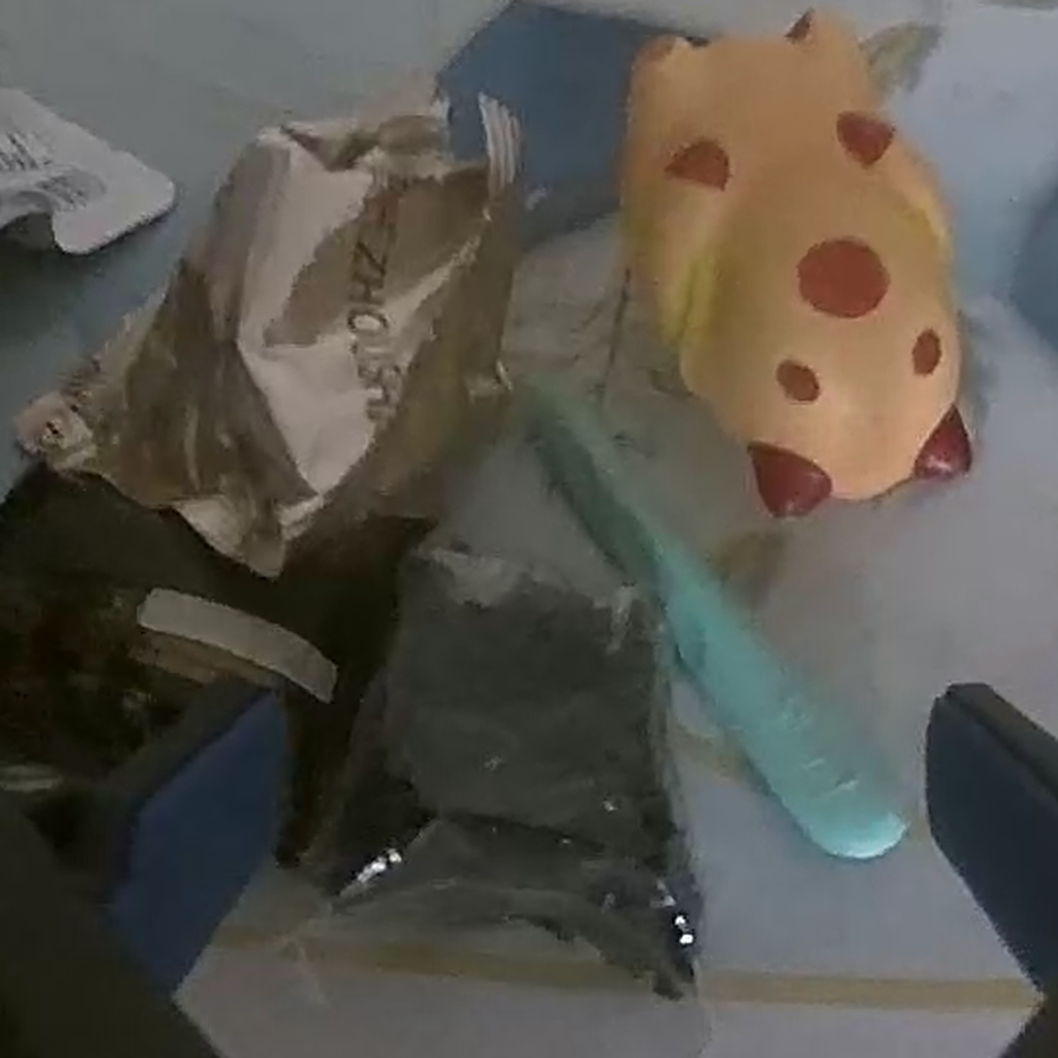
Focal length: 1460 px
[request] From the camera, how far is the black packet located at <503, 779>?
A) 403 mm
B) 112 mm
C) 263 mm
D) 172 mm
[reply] D
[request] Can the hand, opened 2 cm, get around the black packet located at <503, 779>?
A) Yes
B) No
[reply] B
